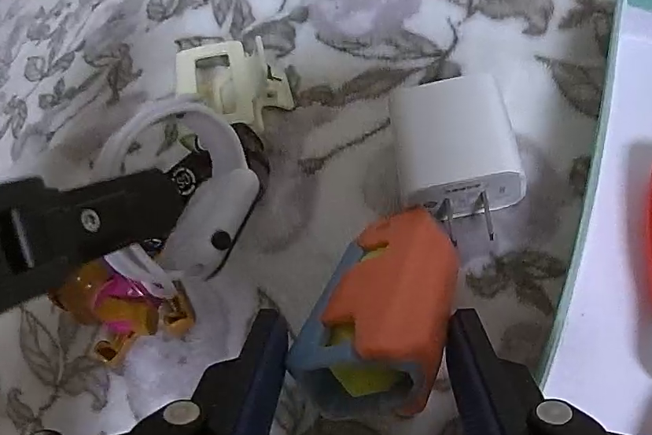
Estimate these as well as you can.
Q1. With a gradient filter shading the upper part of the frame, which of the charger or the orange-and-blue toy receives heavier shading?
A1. the charger

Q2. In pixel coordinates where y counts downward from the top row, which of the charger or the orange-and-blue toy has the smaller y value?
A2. the charger

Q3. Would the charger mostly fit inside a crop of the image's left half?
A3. no

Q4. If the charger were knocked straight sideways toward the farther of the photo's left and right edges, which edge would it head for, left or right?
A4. left

